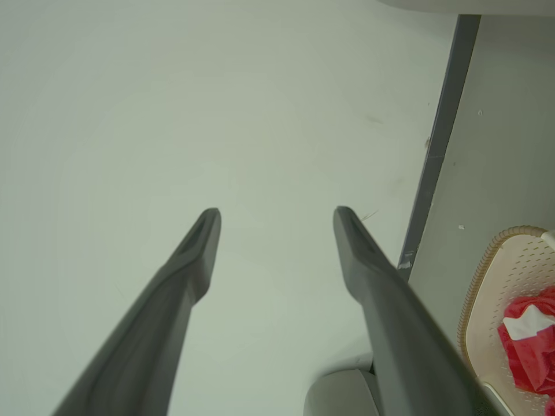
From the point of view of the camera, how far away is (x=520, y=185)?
46.7 cm

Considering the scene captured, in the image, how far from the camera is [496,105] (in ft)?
1.597

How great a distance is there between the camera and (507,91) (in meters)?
0.463

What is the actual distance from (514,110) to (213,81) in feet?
1.566

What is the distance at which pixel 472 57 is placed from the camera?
498mm

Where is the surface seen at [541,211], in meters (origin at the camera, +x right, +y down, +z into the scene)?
(0.404, 0.006, 0.441)

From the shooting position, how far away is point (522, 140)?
453 millimetres

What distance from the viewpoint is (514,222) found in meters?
0.485

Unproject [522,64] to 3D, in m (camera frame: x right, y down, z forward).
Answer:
(0.371, -0.218, 0.430)

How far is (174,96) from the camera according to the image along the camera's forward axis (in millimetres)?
430

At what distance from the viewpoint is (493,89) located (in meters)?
0.486

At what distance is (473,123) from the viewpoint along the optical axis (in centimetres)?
52.4

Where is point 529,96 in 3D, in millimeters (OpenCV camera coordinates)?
(379, -168, 429)
